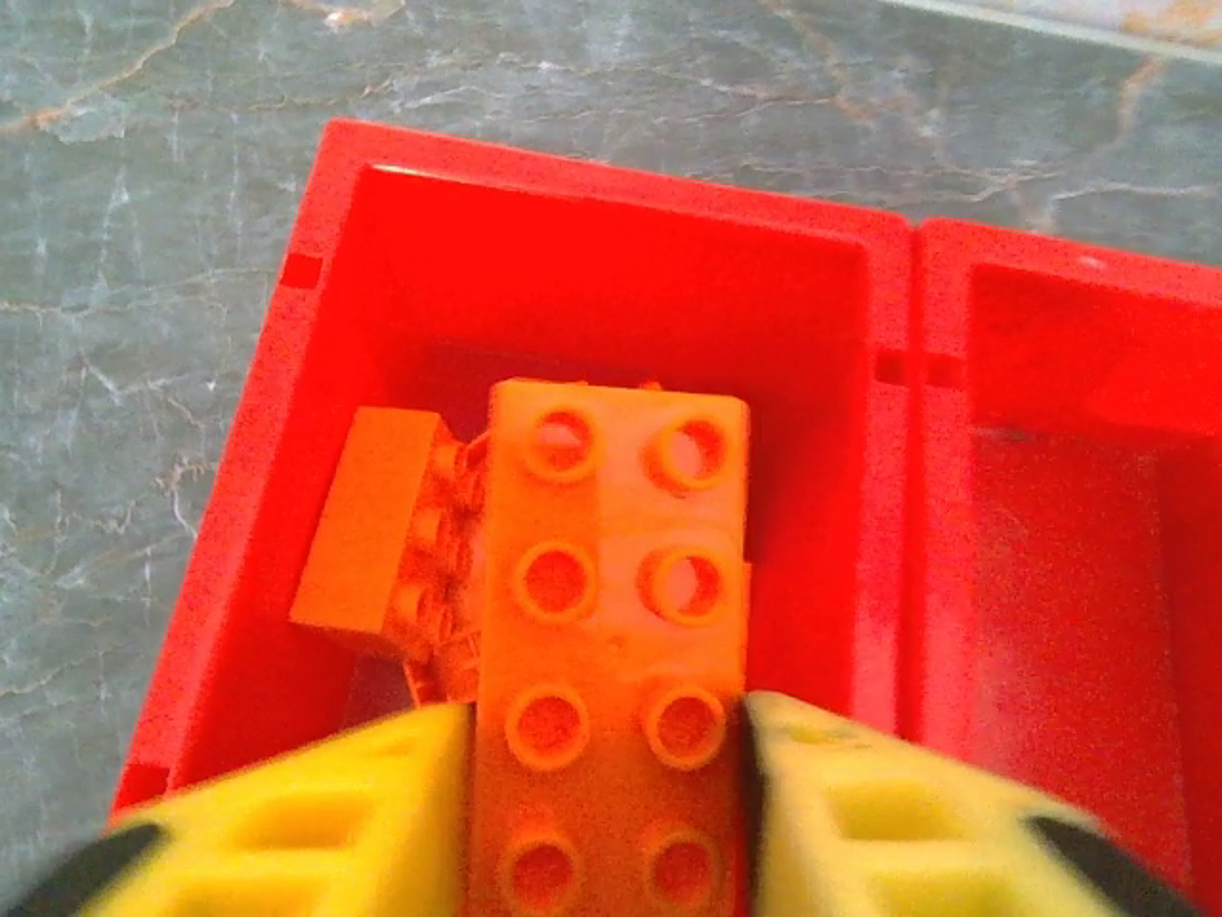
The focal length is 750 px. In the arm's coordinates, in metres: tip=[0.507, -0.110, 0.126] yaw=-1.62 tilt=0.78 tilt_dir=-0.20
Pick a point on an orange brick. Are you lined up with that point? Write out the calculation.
Orange brick: pixel (613, 574)
Spot straight below the gripper: (611, 738)
Gap right in the picture ≈ -0.001 m
Gap up in the picture ≈ 0.018 m
Picture right, in the arm's axes = (cos(yaw), sin(yaw)) = (cos(-1.62), sin(-1.62)) = (-0.049, -0.999)
Picture up, in the arm's axes = (-sin(yaw), cos(yaw)) = (0.999, -0.049)
Move = gap right × picture right + gap up × picture up = -0.001 × (-0.049, -0.999) + 0.018 × (0.999, -0.049) = (0.018, 0.000) m
Goal = tip + move = (0.507, -0.110) + (0.018, 0.000) = (0.525, -0.110) m
Length of the move = √(0.018² + 0.000²) = 0.018 m
Lined up (within 0.02 m)? 0.018 < 0.02, so yes
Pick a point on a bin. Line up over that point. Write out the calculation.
Bin: pixel (573, 172)
Spot straight below the gripper: (611, 738)
Gap right in the picture ≈ -0.002 m
Gap up in the picture ≈ 0.104 m
Picture right, in the arm's axes = (cos(yaw), sin(yaw)) = (cos(-1.62), sin(-1.62)) = (-0.049, -0.999)
Picture up, in the arm's axes = (-sin(yaw), cos(yaw)) = (0.999, -0.049)
Move = gap right × picture right + gap up × picture up = -0.002 × (-0.049, -0.999) + 0.104 × (0.999, -0.049) = (0.104, -0.003) m
Goal = tip + move = (0.507, -0.110) + (0.104, -0.003) = (0.611, -0.113) m
Length of the move = √(0.104² + (-0.003)²) = 0.104 m
Lined up before moving (within 0.02 m)? 0.104 ≥ 0.02, so no
